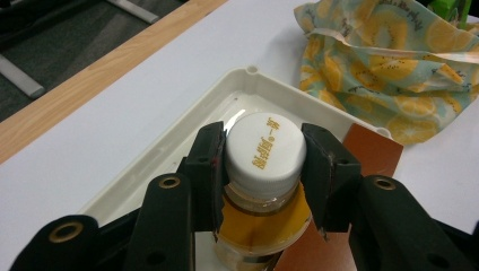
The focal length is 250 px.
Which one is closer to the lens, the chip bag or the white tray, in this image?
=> The chip bag is nearer the lens.
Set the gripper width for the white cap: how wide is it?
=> Somewhere near 29 mm.
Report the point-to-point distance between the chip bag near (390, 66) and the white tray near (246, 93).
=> About 163 mm apart.
